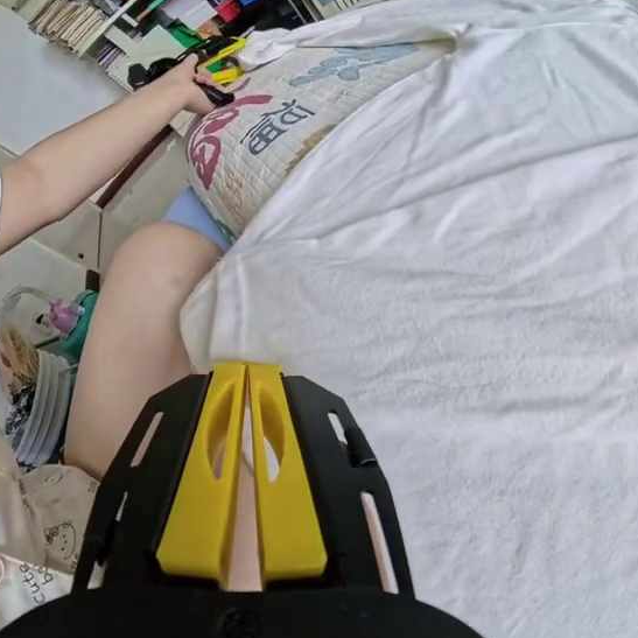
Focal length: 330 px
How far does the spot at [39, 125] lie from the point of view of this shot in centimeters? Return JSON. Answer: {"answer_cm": 214}
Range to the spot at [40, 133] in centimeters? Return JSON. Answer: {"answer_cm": 220}
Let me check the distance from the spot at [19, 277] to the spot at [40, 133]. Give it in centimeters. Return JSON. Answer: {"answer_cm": 195}
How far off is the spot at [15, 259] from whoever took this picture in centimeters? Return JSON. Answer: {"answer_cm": 148}
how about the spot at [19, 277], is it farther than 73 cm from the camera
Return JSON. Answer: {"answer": true}
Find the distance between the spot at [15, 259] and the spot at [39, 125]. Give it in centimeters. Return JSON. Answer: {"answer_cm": 180}
